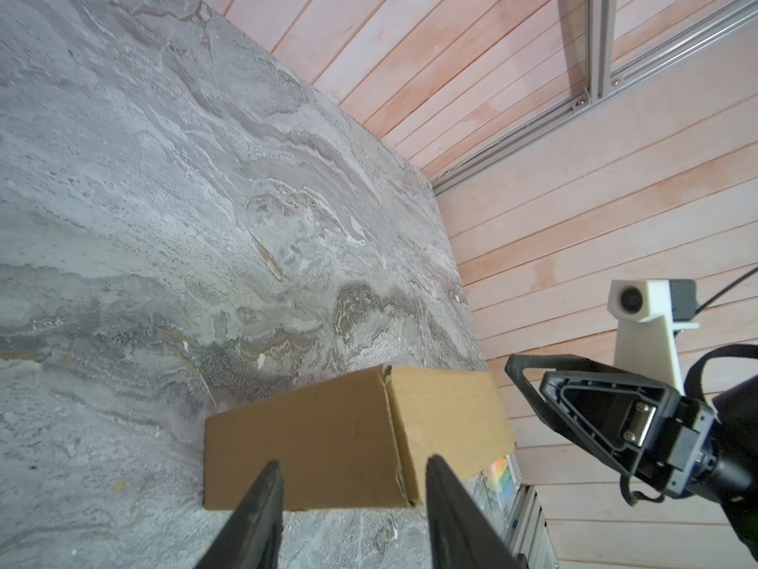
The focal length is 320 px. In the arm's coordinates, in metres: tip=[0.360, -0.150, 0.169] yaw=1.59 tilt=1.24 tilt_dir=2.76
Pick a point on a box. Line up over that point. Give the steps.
Box: at (327, 443)
Going straight down, the gripper lands at: (150, 492)
Gap right in the picture ≈ 0.024 m
Gap up in the picture ≈ 0.015 m
Picture right, in the arm's axes = (cos(yaw), sin(yaw)) = (cos(1.59), sin(1.59)) = (-0.019, 1.000)
Picture up, in the arm's axes = (-sin(yaw), cos(yaw)) = (-1.000, -0.019)
Move = gap right * picture right + gap up * picture up = 0.024 * (-0.019, 1.000) + 0.015 * (-1.000, -0.019) = (-0.015, 0.024) m
New position = tip + move = (0.360, -0.150) + (-0.015, 0.024) = (0.345, -0.126) m
Length of the move = sqrt((-0.015)^2 + 0.024^2) = 0.028 m
Already lined up (within 0.02 m)? 0.028 >= 0.02, so no
